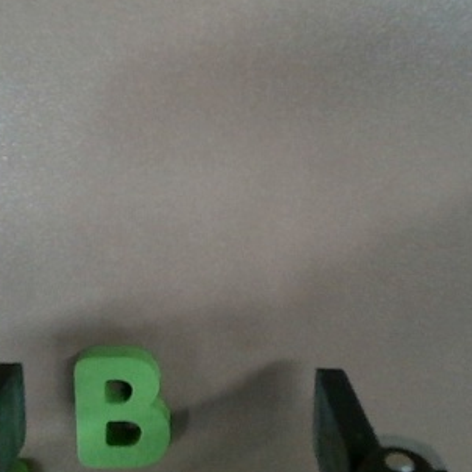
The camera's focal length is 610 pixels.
the green letter at [124, 416] camera depth = 15.9 centimetres.
object width the green letter at [124, 416] = 2.3 centimetres.
